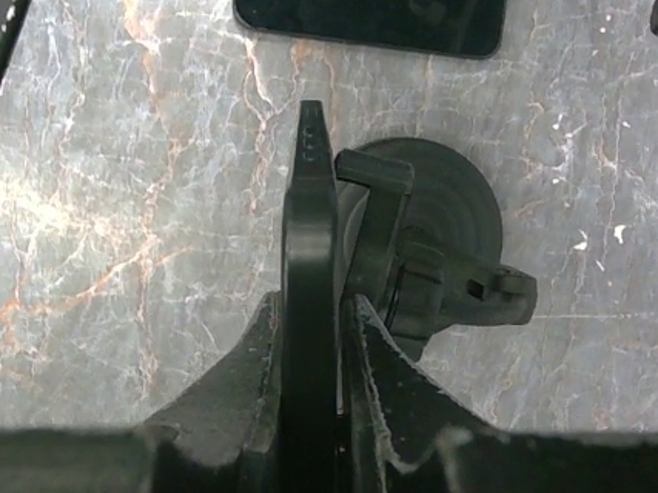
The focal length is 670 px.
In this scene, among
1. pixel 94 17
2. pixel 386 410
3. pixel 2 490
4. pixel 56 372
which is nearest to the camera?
pixel 2 490

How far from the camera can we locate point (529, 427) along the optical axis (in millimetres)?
408

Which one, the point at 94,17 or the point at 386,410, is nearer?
the point at 386,410

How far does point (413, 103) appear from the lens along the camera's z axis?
1.206ft

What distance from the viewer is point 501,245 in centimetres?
37.6

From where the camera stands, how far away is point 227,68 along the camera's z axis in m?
0.350

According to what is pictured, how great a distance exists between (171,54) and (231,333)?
0.504 feet

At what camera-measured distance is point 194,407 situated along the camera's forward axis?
85 millimetres

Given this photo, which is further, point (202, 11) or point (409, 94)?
point (409, 94)

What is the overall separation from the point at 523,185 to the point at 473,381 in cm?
11.9

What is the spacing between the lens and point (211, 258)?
36.4cm

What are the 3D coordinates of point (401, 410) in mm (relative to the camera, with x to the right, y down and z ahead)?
(9, 20, 83)

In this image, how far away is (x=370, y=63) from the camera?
1.184 ft

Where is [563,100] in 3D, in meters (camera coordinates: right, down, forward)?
(0.134, -0.084, 0.379)

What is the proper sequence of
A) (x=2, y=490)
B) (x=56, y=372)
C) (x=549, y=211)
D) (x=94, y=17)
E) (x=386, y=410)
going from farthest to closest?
(x=549, y=211)
(x=56, y=372)
(x=94, y=17)
(x=386, y=410)
(x=2, y=490)

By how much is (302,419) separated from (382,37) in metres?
0.294

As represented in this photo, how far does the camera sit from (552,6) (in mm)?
370

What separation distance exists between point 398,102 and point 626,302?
0.186m

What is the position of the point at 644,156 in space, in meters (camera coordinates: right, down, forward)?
(0.187, -0.053, 0.392)

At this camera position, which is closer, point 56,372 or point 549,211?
point 56,372

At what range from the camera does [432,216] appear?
357 mm

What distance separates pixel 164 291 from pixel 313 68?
0.478 ft

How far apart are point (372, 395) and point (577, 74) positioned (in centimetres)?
34.1
